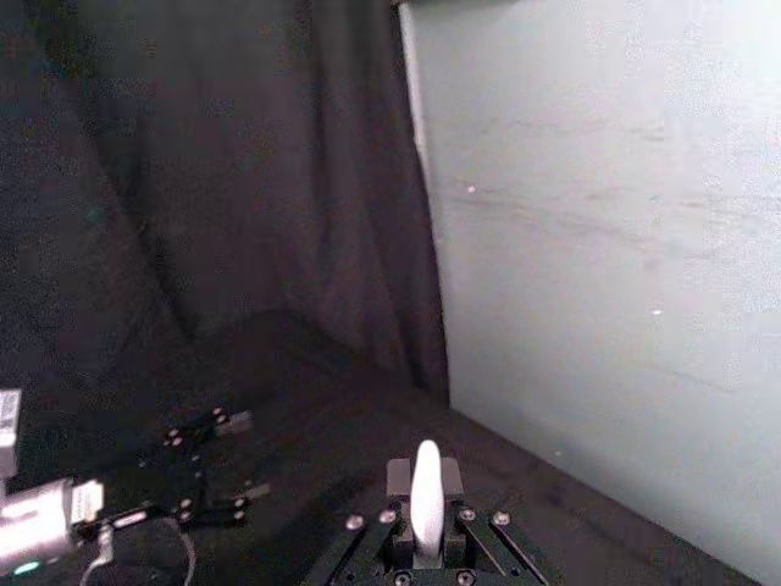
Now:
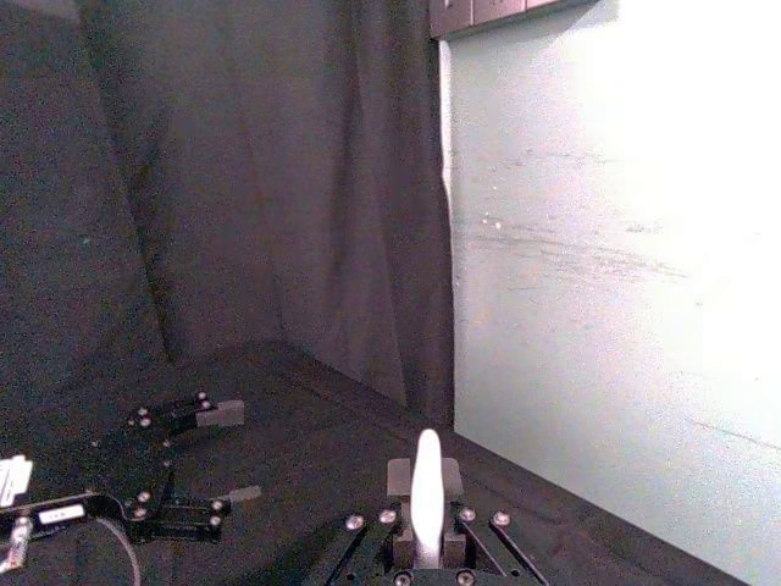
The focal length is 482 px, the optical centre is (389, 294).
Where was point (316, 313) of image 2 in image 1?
[312, 282]
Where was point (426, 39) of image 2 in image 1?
[387, 9]
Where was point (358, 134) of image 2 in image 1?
[329, 112]
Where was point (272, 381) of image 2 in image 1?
[277, 356]
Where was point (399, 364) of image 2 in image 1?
[393, 318]
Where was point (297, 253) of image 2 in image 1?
[286, 231]
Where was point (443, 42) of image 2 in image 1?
[405, 5]
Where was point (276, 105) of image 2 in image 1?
[245, 97]
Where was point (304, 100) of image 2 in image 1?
[272, 87]
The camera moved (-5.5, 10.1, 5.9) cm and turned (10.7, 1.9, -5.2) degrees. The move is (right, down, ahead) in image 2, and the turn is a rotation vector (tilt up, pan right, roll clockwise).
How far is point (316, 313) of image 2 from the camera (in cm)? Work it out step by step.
Match in image 1: (312, 282)
Lens distortion: small
Without the rotation = (312, 282) rotated by (-10.7, -1.9, 5.2) degrees = (292, 365)
Shift in y = 365 - 313 = 52 px
Pixels from centre = 365 - 294 = 71 px
Depth = (focal length * move down - pixels from centre * move ahead) / shift = (482 * 10.1 - 71 * 5.9) / 52 = (4868.2 - 418.9) / 52 = 4449.3 / 52 = 85.6 cm
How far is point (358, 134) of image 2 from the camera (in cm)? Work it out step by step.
Match in image 1: (329, 112)
Lens distortion: small
Without the rotation = (329, 112) rotated by (-10.7, -1.9, 5.2) degrees = (328, 203)
Shift in y = 203 - 134 = 69 px
Pixels from centre = 203 - 294 = -91 px
Depth = (focal length * move down - pixels from centre * move ahead) / shift = (482 * 10.1 - (-91) * 5.9) / 69 = (4868.2 - (-536.9)) / 69 = 5405.1 / 69 = 78.3 cm
